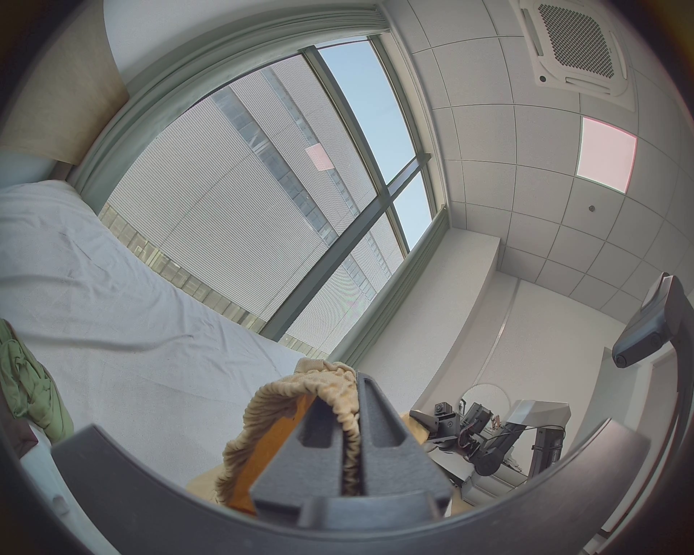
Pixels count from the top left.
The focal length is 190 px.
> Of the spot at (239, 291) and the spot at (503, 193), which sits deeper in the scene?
The spot at (503, 193).
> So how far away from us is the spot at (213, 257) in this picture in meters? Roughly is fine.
1.0 metres.
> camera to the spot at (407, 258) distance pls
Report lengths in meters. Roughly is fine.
2.1 metres.
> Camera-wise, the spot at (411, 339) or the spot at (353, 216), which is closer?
The spot at (353, 216).
